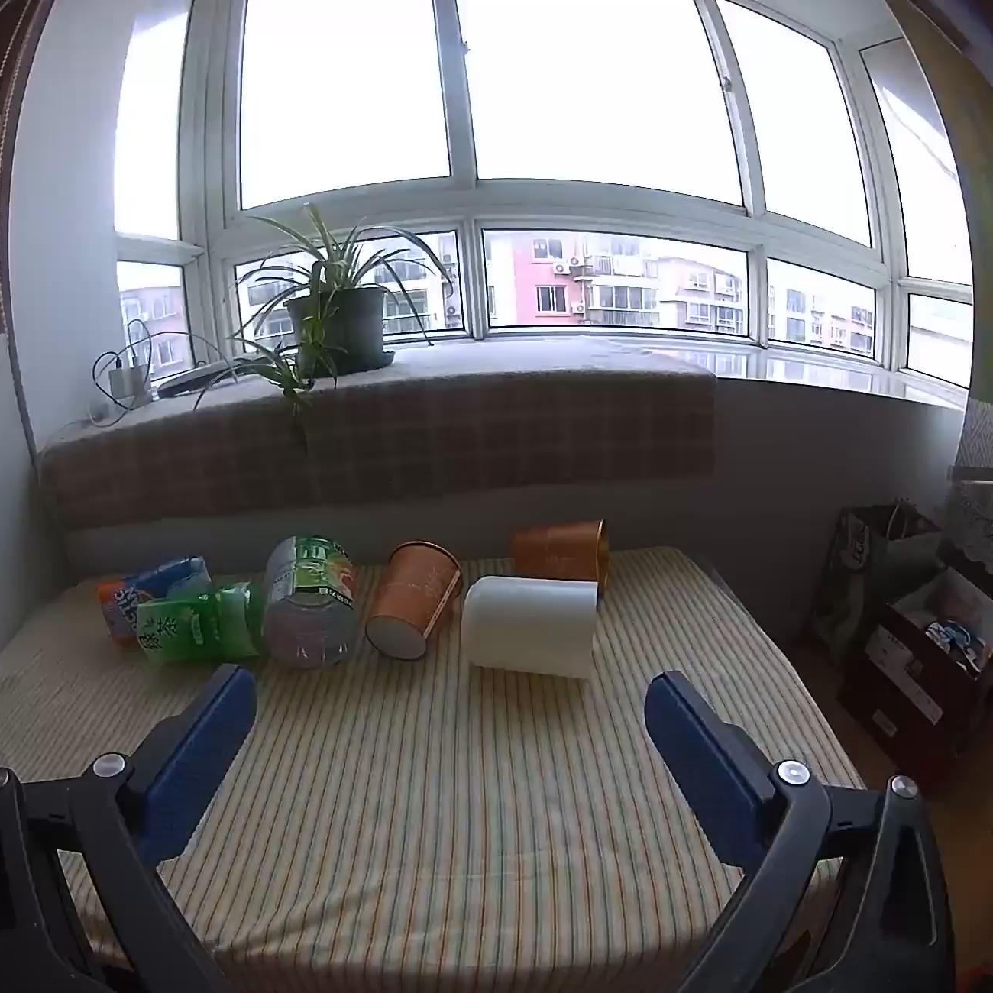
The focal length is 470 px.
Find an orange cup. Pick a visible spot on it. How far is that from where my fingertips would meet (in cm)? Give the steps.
Where the fingertips would meet: pixel (449, 659), depth ≈ 12.9 cm
Orange cup: pixel (414, 608), depth ≈ 36.8 cm
Forward = object depth - fingertip depth = 36.8 - 12.9 = 23.9 cm
Right of the fingertips ≈ -2.6 cm
Down from the fingertips ≈ 2.6 cm
Straight-line distance = √(forward² + right² + down²) = √(23.9² + (-2.6)² + 2.6²) = 24.2 cm
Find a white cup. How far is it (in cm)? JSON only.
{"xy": [532, 626], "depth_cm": 32.5}
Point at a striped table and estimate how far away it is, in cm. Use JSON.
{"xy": [443, 802], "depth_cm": 25.6}
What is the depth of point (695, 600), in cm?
41.6
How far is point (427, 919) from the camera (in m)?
0.183
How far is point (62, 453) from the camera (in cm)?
50.3
